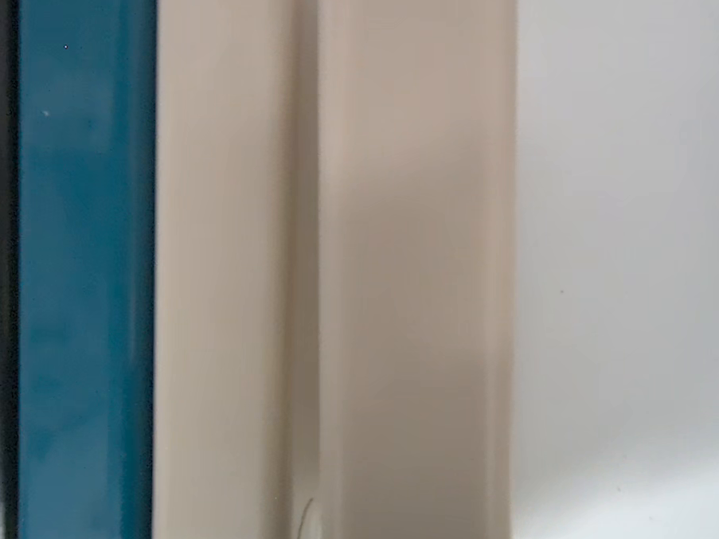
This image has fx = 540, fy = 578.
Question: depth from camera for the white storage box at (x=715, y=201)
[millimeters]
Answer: 113

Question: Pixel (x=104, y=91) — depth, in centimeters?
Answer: 10.0

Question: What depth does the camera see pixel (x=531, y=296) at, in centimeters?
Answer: 12.2

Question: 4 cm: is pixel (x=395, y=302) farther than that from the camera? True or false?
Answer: true

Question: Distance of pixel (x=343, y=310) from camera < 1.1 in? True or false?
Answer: false

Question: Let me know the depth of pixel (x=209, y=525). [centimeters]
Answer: 10.1

